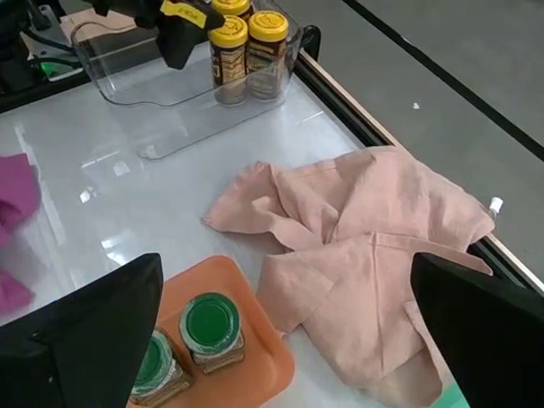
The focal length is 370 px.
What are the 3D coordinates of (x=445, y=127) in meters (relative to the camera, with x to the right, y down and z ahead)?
(0.807, -0.356, 1.746)

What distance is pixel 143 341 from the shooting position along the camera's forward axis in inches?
3.55

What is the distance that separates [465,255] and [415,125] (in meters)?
1.50

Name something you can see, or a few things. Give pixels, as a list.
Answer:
- orange tray (266, 347)

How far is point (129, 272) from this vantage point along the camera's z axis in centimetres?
8.6

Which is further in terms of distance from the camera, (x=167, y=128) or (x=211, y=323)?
(x=167, y=128)

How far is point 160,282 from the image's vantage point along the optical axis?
10.1cm

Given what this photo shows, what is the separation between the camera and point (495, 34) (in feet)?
7.07

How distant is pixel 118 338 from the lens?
0.250ft

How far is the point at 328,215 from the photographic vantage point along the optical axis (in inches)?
15.99

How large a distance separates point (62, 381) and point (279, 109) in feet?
1.66

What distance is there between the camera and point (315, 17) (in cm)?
215.9

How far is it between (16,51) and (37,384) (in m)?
0.56

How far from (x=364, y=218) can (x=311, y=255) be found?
0.311 feet

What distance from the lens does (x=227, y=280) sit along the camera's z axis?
0.33 metres

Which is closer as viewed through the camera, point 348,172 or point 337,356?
point 337,356

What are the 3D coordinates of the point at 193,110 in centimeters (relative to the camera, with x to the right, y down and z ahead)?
(-11.0, -13.1, 51.1)
